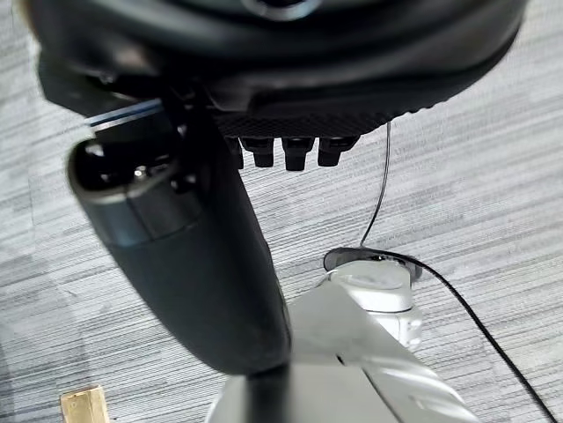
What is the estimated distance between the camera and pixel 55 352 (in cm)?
67.7

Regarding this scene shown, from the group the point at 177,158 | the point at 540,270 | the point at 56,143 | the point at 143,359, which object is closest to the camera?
the point at 177,158

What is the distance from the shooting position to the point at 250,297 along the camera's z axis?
0.201 ft

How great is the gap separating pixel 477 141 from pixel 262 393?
716mm

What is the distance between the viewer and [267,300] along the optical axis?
66 mm

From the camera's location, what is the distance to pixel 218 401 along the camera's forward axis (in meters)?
0.076

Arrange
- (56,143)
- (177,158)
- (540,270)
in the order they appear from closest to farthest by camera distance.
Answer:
(177,158) < (540,270) < (56,143)

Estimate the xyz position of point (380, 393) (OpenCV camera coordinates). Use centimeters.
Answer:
(3.2, 5.6, 8.5)

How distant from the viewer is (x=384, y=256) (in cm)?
58.7

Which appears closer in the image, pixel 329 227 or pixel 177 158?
pixel 177 158

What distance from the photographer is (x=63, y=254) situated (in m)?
0.714

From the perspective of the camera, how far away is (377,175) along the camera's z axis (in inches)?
24.18

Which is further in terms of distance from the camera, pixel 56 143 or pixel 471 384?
pixel 56 143

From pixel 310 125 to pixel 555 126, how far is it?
2.589 feet

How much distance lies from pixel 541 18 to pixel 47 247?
54.36 inches

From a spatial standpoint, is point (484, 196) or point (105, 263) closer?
point (484, 196)

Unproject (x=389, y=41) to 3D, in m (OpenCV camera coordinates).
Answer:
(0.018, -0.030, 0.044)

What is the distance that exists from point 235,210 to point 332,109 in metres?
0.032

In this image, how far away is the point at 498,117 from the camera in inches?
23.15

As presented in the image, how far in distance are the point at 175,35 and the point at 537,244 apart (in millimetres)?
751

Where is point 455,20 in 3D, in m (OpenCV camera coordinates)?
(0.029, -0.034, 0.044)

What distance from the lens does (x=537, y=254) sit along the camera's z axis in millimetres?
543

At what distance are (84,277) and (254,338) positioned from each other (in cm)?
82.0
